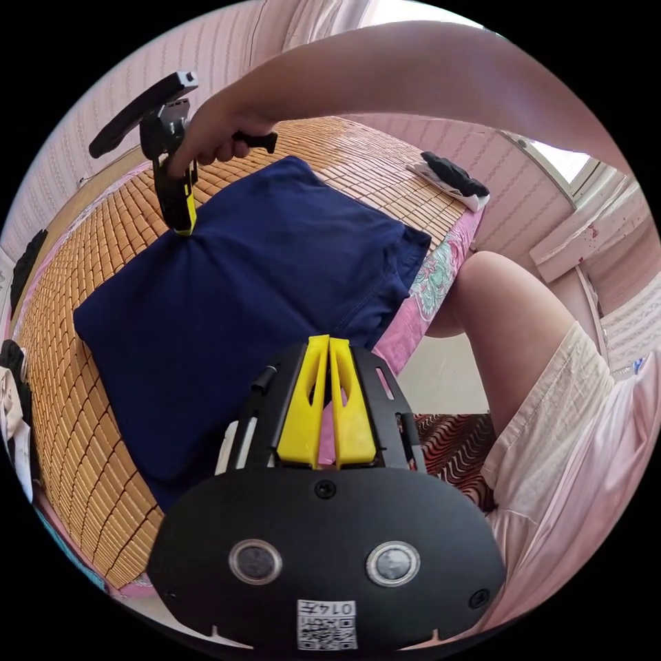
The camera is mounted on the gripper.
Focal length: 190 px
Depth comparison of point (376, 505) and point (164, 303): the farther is point (164, 303).
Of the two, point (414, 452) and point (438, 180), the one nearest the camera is point (414, 452).
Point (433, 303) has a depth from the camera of 11 inches.
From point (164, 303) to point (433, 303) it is 14 inches.
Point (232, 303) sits 7 inches from the camera.
